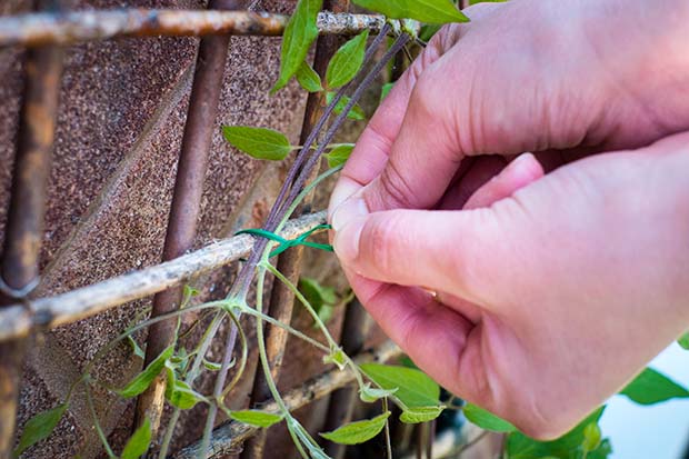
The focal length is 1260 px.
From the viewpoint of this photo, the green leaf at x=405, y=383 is 0.453 m away.
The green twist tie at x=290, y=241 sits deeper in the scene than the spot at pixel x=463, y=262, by 0.063 m.
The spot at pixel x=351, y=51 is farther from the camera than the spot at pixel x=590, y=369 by 0.067 m.
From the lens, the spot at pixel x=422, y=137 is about 0.380 m away.
